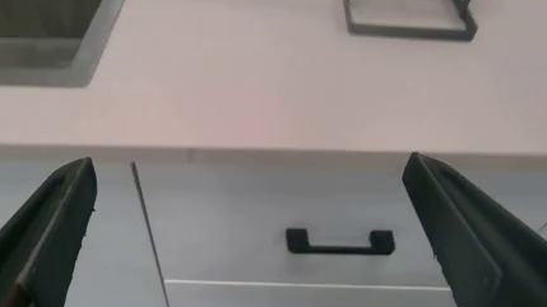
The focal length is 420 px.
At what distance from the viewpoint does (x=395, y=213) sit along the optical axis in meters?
0.385

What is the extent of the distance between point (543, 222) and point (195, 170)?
326 mm

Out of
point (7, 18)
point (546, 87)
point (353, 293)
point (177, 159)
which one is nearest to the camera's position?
point (177, 159)

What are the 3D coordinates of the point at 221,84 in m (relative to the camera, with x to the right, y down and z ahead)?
(-0.045, -0.057, 0.351)

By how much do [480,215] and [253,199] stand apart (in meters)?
0.263

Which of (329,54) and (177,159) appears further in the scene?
(329,54)

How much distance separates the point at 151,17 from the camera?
423mm

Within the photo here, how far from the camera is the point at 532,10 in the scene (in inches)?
19.76

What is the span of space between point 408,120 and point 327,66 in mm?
87

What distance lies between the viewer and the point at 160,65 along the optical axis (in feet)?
1.195

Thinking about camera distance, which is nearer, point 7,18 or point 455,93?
point 455,93

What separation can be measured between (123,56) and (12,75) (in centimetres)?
9.6

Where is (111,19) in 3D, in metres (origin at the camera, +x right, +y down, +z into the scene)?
(-0.163, -0.134, 0.413)

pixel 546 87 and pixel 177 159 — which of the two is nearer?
pixel 177 159

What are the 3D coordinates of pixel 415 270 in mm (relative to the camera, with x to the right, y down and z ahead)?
(153, 129, 469)

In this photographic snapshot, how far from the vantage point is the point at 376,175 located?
1.117 feet

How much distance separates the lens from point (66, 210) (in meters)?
0.098

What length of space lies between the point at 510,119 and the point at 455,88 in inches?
1.92

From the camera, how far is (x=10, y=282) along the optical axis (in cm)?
7.4

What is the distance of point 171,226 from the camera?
38.2 cm

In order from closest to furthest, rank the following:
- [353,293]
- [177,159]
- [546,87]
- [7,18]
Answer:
[177,159], [546,87], [353,293], [7,18]

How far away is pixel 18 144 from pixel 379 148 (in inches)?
10.34

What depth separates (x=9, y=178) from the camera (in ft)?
1.042
